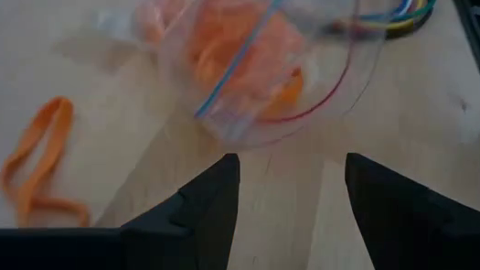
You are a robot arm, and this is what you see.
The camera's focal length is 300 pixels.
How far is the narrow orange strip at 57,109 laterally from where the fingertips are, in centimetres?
Left 12 centimetres.
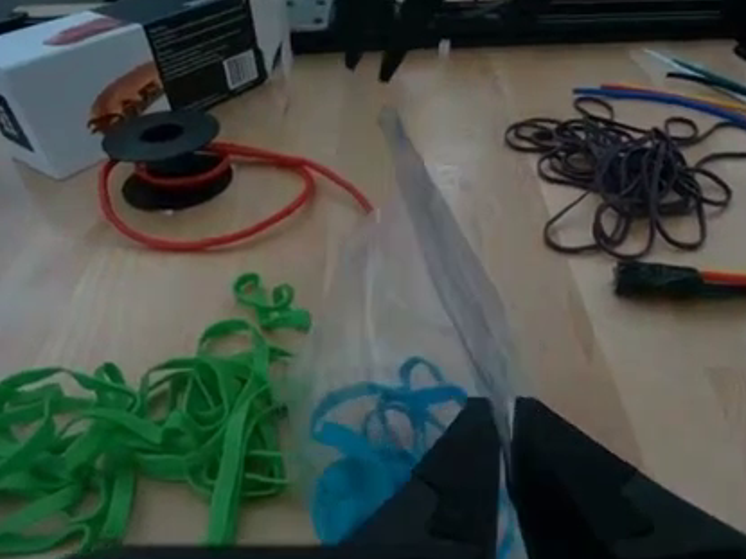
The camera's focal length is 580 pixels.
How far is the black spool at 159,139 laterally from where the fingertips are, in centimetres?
Left 19 centimetres.
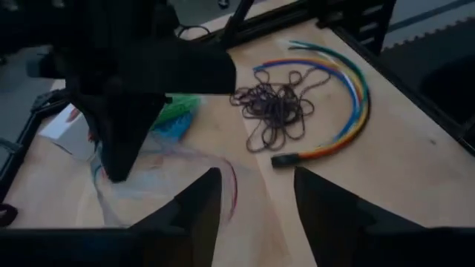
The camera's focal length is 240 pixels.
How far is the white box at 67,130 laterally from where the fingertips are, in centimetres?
Left 31 centimetres.
